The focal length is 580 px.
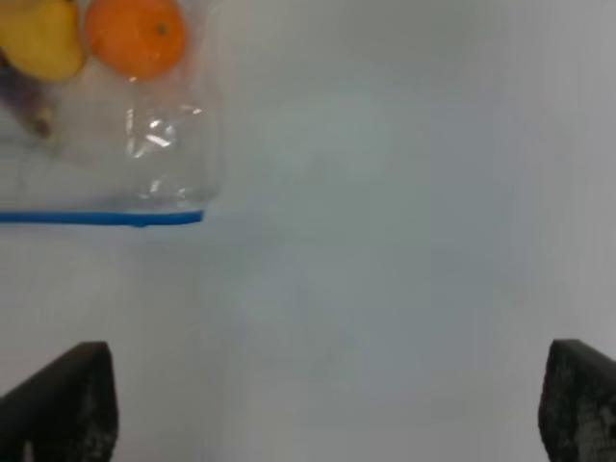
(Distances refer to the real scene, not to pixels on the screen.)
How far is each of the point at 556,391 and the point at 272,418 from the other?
0.312 metres

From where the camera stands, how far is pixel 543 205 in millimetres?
386

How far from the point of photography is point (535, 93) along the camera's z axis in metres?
0.409

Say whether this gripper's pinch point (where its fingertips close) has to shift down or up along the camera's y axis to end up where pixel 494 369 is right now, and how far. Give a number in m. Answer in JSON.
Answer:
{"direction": "down", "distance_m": 0.054}

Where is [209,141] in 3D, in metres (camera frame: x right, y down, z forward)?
(-0.078, -0.075, 0.467)

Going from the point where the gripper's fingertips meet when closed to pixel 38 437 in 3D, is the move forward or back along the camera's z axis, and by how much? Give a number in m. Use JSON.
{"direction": "back", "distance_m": 0.029}

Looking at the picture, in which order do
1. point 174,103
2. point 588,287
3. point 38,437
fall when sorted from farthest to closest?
point 174,103
point 588,287
point 38,437

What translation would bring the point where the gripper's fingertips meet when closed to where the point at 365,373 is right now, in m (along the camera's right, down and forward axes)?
(0.035, 0.062, 0.268)

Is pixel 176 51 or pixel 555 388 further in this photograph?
pixel 176 51

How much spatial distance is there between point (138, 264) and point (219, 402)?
0.127 meters

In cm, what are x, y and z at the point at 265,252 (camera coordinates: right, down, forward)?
(-3.0, 1.3, 42.9)

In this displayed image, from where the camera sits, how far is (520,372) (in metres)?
0.363

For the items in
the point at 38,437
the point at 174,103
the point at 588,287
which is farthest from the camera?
the point at 174,103

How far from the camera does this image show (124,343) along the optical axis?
447mm

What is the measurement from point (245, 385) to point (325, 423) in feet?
0.207

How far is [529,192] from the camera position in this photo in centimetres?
39.1

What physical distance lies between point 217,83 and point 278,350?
22.5 cm

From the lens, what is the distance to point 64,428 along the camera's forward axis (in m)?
0.098

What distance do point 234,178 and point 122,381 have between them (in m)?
0.176

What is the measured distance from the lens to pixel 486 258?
1.266 feet

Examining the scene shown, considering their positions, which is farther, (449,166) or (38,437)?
(449,166)

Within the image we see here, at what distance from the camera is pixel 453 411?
36.7 centimetres

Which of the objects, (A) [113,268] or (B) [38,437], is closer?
(B) [38,437]

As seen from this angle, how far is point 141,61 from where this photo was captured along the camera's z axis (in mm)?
447

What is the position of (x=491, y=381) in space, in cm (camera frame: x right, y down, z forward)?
(11.6, 9.2, 36.6)

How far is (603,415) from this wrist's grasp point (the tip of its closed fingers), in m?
0.050

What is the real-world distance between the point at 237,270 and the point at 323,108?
141 mm
